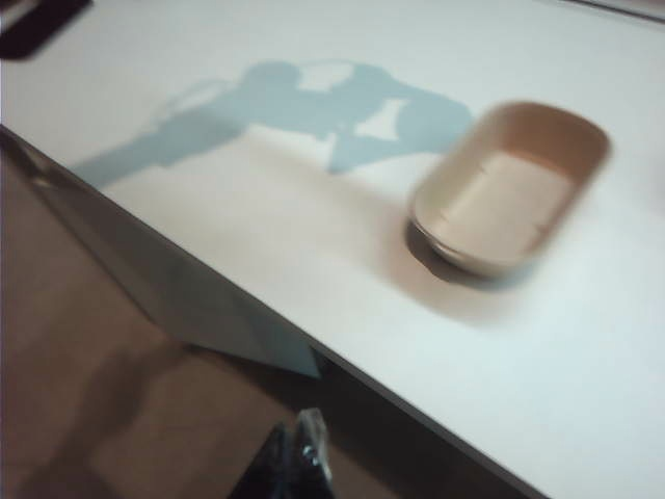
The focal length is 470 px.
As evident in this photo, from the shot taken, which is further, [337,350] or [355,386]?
[355,386]

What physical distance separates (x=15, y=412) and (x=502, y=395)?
1.232 metres

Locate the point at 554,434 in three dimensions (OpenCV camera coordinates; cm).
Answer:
(14.1, 12.2, 31.1)

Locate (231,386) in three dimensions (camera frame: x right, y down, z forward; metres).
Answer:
(-0.253, 0.326, 1.117)

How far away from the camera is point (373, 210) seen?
0.434 meters

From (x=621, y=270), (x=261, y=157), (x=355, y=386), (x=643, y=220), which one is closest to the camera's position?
(x=621, y=270)

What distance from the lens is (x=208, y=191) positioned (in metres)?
0.466

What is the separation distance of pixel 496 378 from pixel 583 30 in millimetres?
464

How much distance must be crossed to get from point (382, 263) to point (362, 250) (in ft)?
0.075

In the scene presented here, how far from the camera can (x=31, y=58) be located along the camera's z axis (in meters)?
0.643

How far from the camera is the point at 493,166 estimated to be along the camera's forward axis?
0.451m

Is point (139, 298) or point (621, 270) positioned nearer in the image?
point (621, 270)

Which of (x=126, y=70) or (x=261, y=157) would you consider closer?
(x=261, y=157)

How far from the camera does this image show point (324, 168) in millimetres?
471

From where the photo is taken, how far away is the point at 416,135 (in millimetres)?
489

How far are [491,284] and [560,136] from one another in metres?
0.160

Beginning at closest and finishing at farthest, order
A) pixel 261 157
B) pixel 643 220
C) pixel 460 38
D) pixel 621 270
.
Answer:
1. pixel 621 270
2. pixel 643 220
3. pixel 261 157
4. pixel 460 38

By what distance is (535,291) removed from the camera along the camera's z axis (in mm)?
372

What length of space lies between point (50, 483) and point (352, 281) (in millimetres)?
1023

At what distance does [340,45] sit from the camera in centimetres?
59.8

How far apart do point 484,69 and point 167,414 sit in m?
0.980

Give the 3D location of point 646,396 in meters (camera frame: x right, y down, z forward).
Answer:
(0.208, 0.100, 0.319)

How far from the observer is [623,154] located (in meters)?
0.450
